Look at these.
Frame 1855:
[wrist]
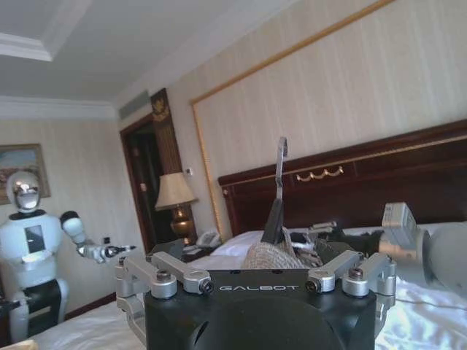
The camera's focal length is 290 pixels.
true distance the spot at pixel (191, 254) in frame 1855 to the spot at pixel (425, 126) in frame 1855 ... 1.94 m
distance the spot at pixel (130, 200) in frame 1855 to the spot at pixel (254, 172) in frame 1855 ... 2.23 m
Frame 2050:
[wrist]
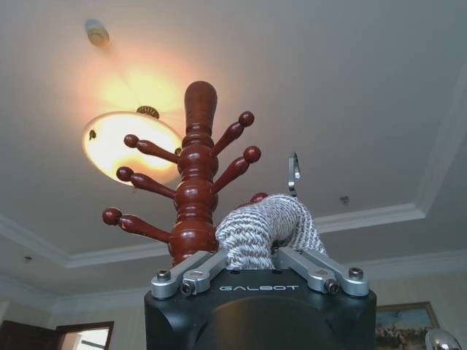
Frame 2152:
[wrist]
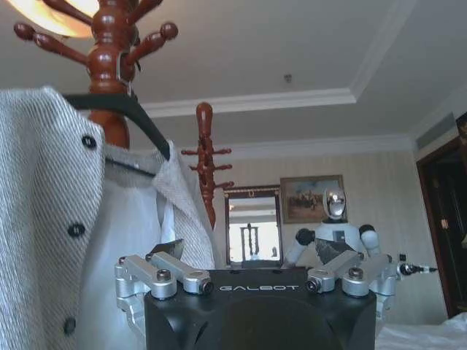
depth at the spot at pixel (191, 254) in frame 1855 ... 2.48 m
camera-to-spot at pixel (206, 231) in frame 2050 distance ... 0.48 m
